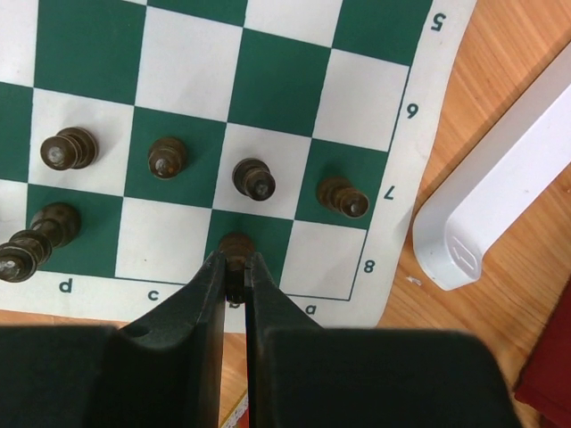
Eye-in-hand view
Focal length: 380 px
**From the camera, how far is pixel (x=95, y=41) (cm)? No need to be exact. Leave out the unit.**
14

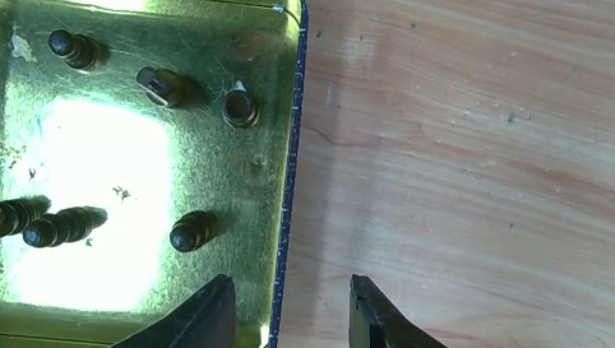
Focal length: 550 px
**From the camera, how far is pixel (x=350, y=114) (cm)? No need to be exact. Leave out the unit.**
27

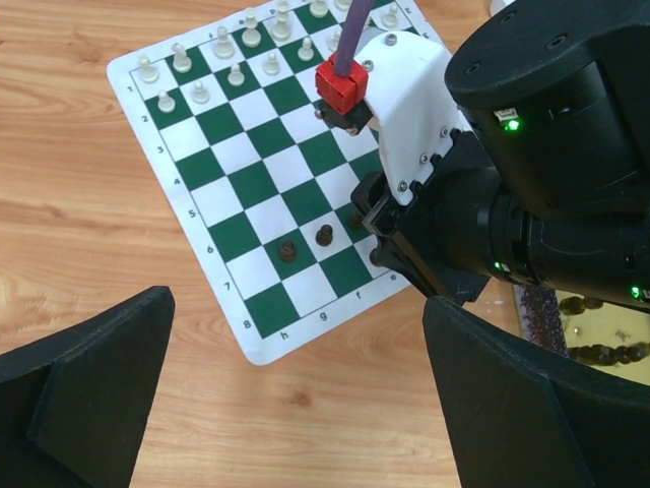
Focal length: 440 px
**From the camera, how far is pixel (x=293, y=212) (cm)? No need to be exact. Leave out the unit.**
40

